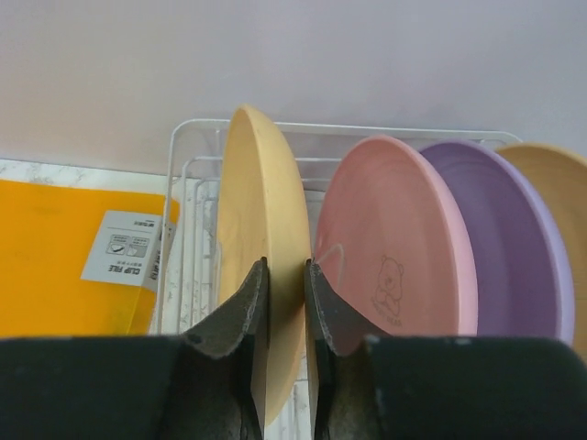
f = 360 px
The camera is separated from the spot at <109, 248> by 32.1 centimetres.
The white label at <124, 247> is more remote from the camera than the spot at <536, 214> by 15.0 centimetres.
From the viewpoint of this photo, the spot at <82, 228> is 33.5 centimetres away.
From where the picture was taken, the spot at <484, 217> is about 20.2 centimetres away.
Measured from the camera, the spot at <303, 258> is 13.8 centimetres away.
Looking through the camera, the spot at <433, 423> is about 3.0 centimetres away.
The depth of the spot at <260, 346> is 8.4 centimetres.
